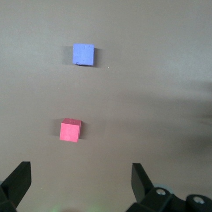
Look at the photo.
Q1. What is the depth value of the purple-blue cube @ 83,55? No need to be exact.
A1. 51 centimeters

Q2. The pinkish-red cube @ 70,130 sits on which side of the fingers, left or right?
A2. Left

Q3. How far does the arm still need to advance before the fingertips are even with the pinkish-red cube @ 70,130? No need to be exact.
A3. 39 centimeters

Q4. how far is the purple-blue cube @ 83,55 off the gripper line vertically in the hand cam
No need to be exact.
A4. 19 centimeters up

